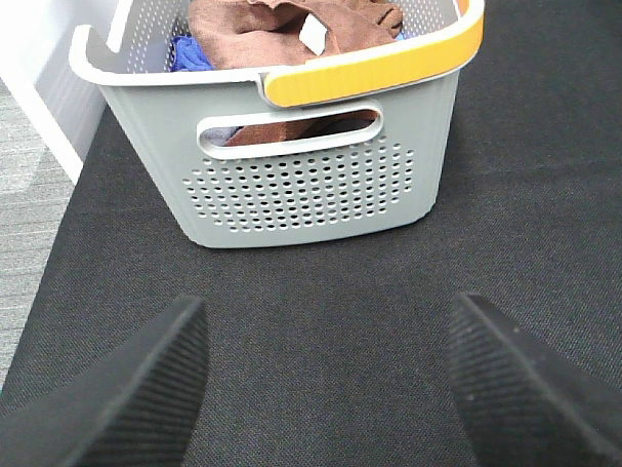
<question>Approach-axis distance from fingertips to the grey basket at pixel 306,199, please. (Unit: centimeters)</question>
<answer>~26.1 cm</answer>
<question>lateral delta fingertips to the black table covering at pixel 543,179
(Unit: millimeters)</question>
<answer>Right by 204 mm</answer>
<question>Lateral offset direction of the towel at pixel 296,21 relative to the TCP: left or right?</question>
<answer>Left</answer>
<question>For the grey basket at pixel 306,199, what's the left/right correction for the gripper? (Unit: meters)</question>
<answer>Left by 0.011 m</answer>
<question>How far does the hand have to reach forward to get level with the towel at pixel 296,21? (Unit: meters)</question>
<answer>~0.445 m</answer>
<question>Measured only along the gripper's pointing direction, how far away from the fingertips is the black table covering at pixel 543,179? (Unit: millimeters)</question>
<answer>~337 mm</answer>
